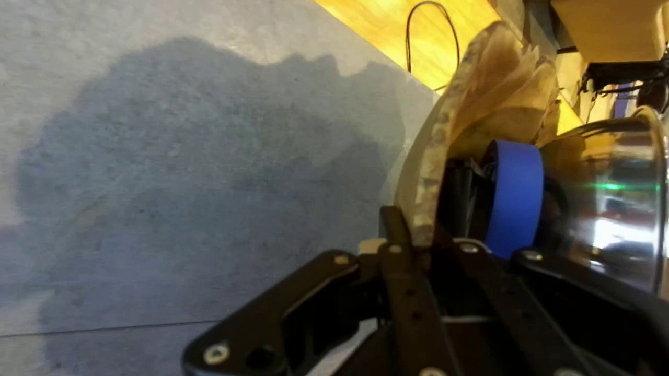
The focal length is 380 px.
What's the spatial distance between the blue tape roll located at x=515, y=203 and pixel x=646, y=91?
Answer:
435.6 centimetres.
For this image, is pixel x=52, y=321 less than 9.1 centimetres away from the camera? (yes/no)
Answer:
No.
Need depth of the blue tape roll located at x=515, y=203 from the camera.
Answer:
18.5 centimetres.
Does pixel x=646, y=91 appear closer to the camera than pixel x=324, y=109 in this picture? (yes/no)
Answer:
No.
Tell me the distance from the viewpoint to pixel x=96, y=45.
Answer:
18.0 centimetres.
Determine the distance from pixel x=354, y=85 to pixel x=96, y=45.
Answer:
17.5 centimetres.
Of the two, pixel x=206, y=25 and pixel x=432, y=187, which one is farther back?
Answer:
Pixel x=206, y=25.
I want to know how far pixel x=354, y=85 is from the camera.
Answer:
30.0 centimetres.
